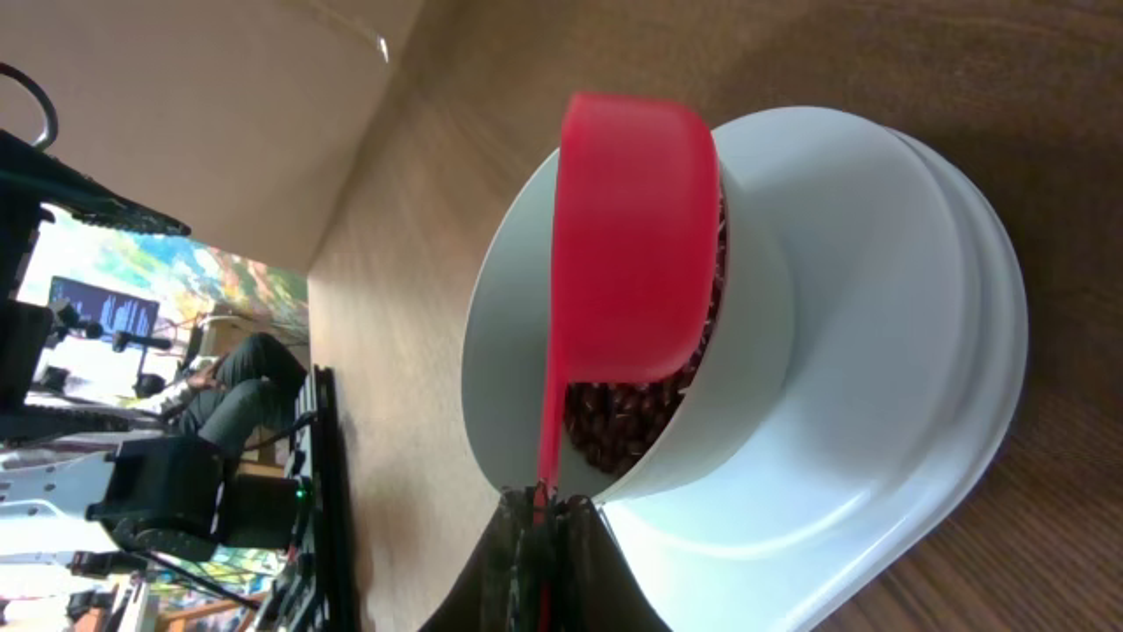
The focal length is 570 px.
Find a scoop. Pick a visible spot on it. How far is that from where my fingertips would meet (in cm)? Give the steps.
Where the fingertips would meet: at (555, 523), depth ~ 9.5 cm
Scoop: at (634, 260), depth ~ 9.9 cm
Ahead = object depth - fingertip depth = 9.9 - 9.5 = 0.4 cm
Right of the fingertips ~ 1.4 cm
Down from the fingertips ~ -4.4 cm
Distance = sqrt(ahead**2 + right**2 + down**2) = sqrt(0.4**2 + 1.4**2 + (-4.4)**2) = 4.6 cm
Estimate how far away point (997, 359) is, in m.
0.132
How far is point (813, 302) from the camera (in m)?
0.154
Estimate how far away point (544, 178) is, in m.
0.204
